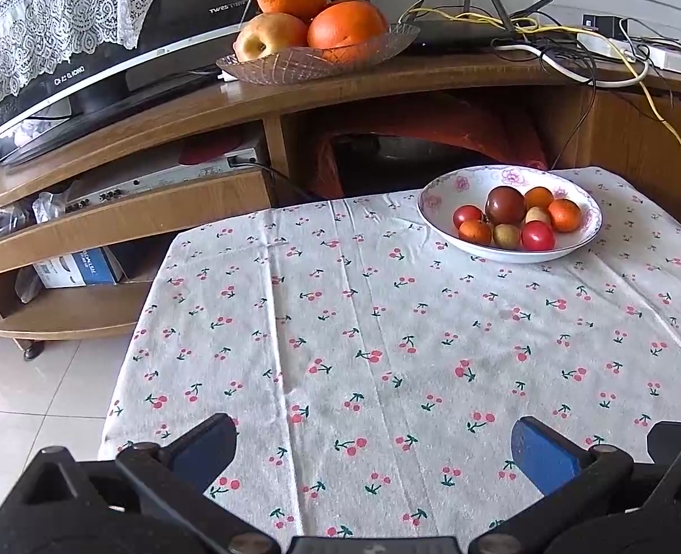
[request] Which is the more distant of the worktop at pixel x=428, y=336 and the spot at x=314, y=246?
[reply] Farther: the spot at x=314, y=246
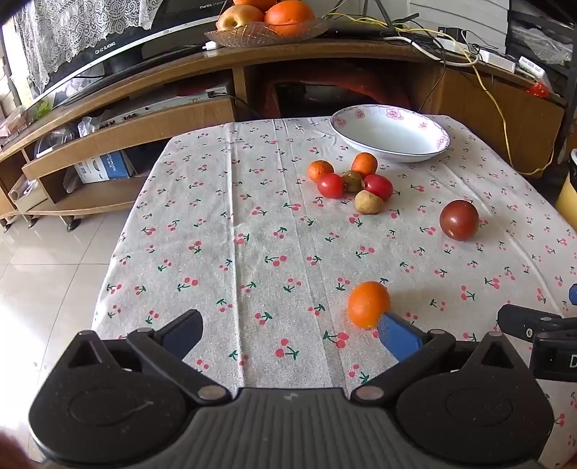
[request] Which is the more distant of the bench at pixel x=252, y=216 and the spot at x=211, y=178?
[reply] Farther: the spot at x=211, y=178
